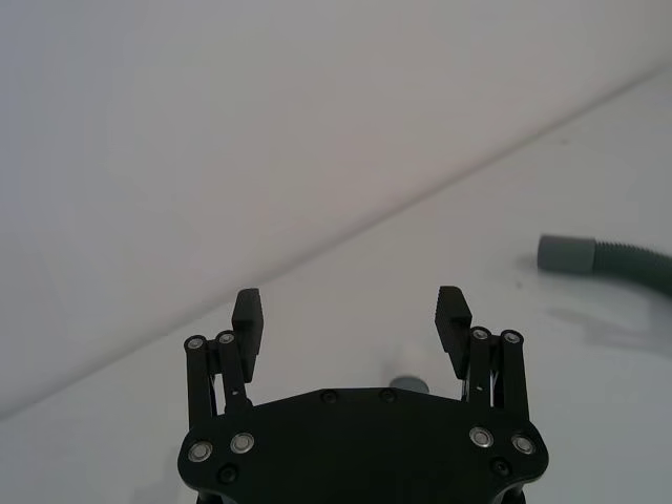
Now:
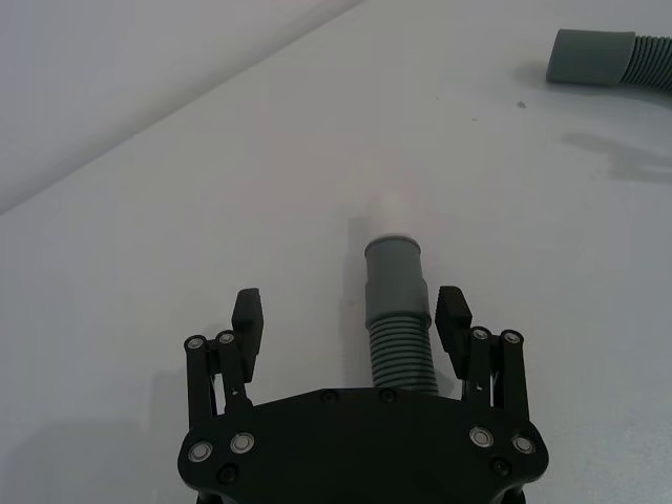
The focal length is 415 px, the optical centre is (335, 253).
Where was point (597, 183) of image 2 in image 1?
[574, 348]
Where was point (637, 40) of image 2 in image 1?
[598, 244]
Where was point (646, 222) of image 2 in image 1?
[613, 380]
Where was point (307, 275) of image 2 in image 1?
hidden
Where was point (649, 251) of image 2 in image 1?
[614, 404]
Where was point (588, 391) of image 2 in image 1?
out of view
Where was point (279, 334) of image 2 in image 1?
hidden
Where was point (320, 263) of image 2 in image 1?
hidden
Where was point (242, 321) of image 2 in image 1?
on the gripper
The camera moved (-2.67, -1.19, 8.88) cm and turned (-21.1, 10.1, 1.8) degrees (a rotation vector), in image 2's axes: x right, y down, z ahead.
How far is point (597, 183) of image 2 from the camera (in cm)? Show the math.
Same point in image 1: (574, 348)
Lens distortion: small
Corrected for the turn = (574, 348) rotated by (21.1, -10.1, -1.8) degrees = (482, 186)
Shift in x = 482 - 597 = -115 px
Pixels from centre = 482 - 335 = 147 px
Depth = (focal length * move right - pixels from centre * move ahead) / shift = (415 * (-2.67) - 147 * 8.88) / (-115) = (-1108.05 - 1305.36) / (-115) = -2413.41 / (-115) = 21.0 cm
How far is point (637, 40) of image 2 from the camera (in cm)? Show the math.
Same point in image 1: (598, 244)
Lens distortion: small
Corrected for the turn = (598, 244) rotated by (21.1, -10.1, -1.8) degrees = (518, 83)
Shift in x = 518 - 637 = -119 px
Pixels from centre = 518 - 335 = 183 px
Depth = (focal length * move right - pixels from centre * move ahead) / shift = (415 * (-2.67) - 183 * 8.88) / (-119) = (-1108.05 - 1625.04) / (-119) = -2733.09 / (-119) = 23.0 cm
